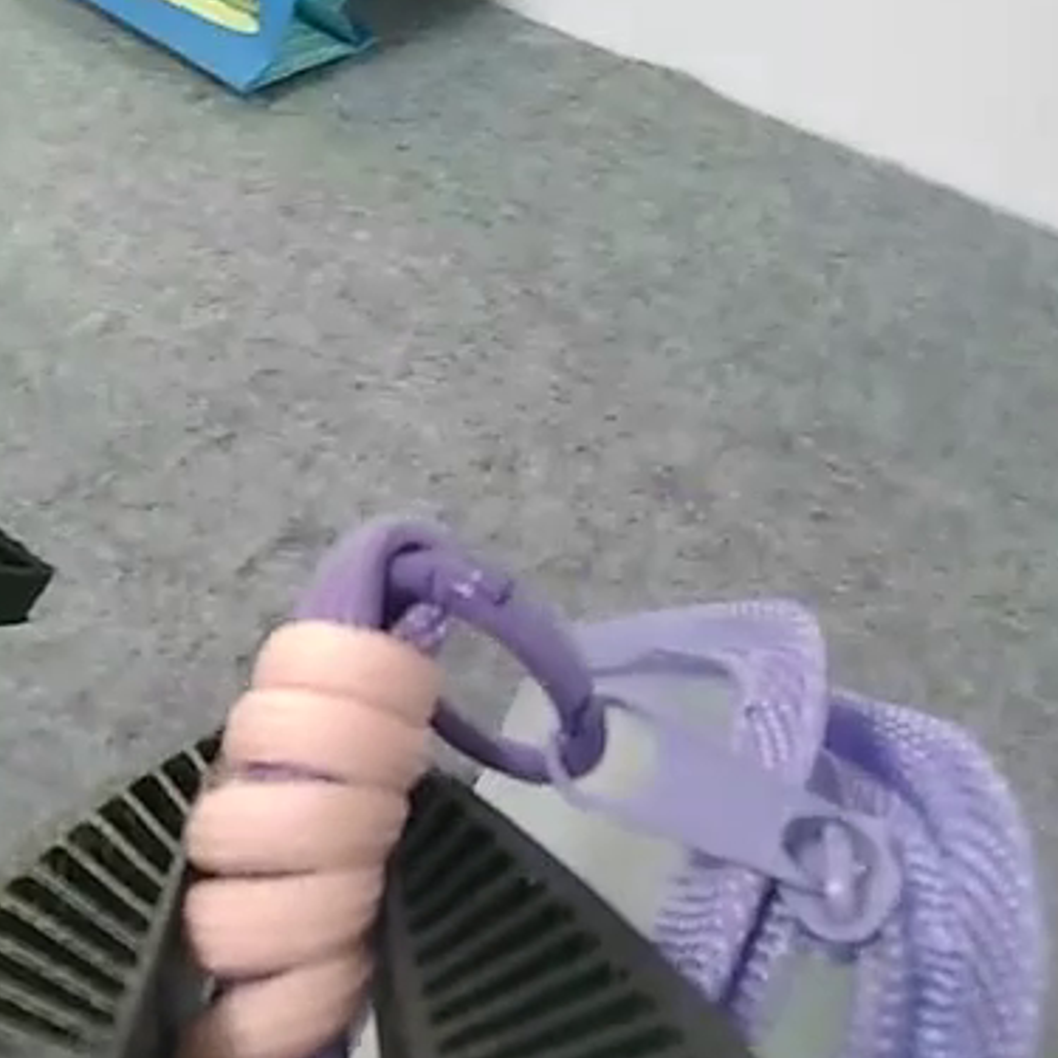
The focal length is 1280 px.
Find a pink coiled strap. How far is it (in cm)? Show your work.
Position in the image: (297, 828)
Edge pixels: (190, 894), (377, 916)
Apparent size = sqrt((377 - 190)^2 + (916 - 894)^2) = 188 px
Real size: about 1.5 cm
Distance = focal length * real size / apparent size = 1280 * 1.5 / 188 = 10.2 cm
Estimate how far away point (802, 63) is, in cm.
57.6
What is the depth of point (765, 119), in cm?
55.1
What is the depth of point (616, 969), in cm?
9.0
